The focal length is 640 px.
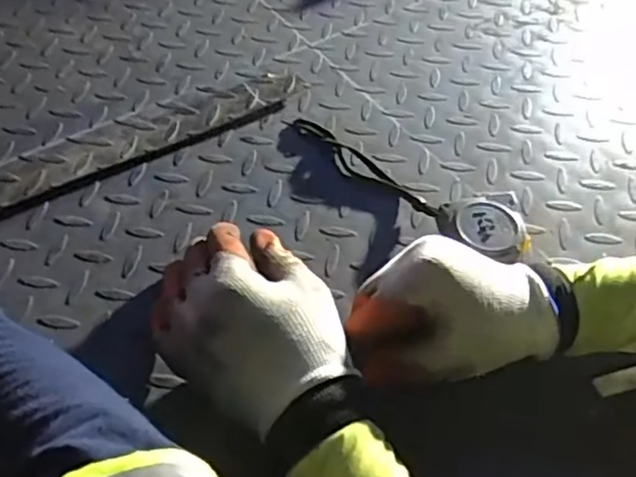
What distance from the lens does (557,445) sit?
414 millimetres

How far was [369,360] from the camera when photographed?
0.398 meters

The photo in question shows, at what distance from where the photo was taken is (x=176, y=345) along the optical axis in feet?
1.337

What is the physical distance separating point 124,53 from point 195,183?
19.0cm

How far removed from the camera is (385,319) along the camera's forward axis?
1.302 ft

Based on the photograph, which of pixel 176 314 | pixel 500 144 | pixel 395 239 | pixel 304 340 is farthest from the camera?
pixel 500 144

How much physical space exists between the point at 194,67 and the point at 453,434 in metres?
0.417

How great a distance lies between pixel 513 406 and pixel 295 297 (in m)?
0.167

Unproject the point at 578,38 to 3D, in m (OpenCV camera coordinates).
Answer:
(0.280, -0.215, 0.690)

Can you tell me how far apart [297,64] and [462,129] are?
175 mm

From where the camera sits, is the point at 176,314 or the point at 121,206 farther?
the point at 121,206

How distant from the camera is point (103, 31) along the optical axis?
0.650m

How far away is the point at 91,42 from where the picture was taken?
0.634m

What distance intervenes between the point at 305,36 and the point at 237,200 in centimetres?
22.9

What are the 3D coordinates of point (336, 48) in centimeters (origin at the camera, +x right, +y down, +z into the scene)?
(1.9, -19.6, 65.6)

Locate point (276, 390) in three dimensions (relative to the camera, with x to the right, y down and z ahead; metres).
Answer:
(-0.024, 0.087, 0.363)

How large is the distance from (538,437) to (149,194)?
0.345 m

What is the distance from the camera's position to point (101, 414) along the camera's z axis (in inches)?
11.33

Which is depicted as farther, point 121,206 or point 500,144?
point 500,144

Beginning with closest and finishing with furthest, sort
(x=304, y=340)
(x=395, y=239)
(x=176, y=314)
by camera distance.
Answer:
(x=304, y=340) < (x=176, y=314) < (x=395, y=239)

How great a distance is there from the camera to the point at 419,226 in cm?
51.6

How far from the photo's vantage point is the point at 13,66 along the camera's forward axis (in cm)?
60.4

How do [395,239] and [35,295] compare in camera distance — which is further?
[395,239]
